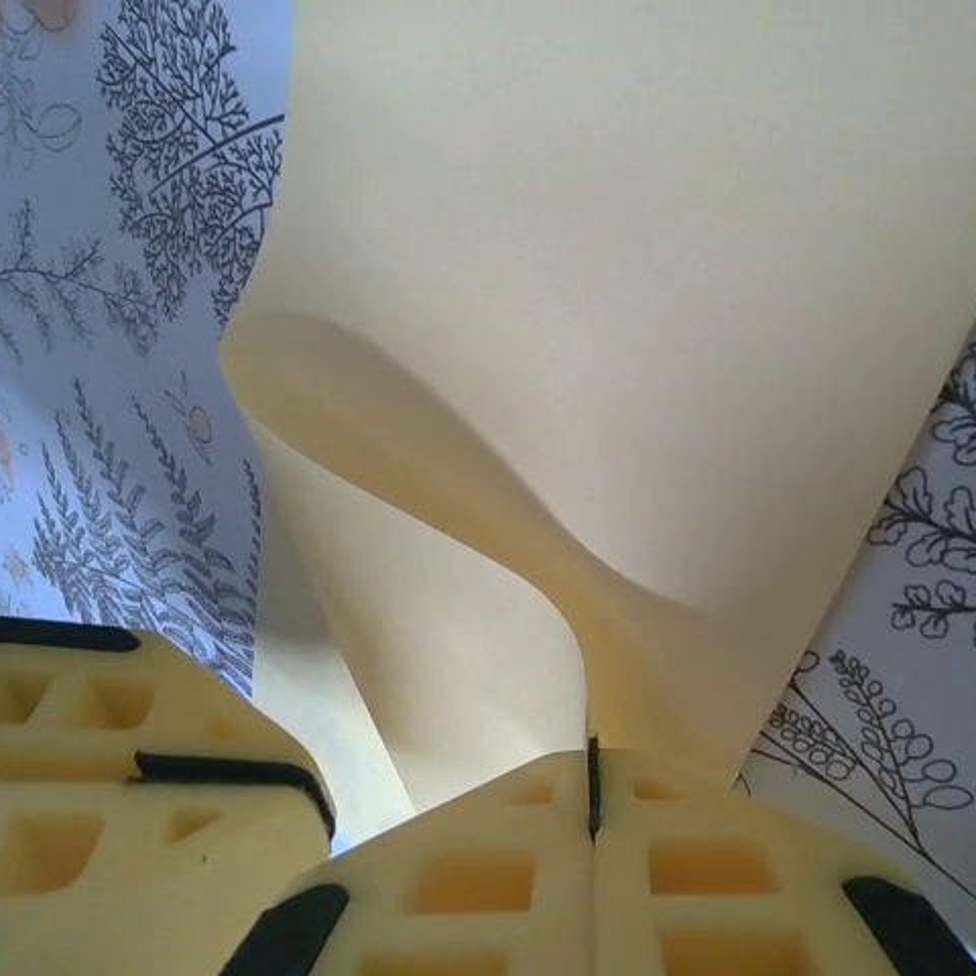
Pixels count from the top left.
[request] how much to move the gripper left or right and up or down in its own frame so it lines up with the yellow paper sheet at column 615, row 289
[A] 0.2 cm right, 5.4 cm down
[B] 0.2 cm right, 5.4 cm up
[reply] [B] 0.2 cm right, 5.4 cm up
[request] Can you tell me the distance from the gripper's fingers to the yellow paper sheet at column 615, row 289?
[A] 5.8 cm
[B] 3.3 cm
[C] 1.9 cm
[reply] [A] 5.8 cm
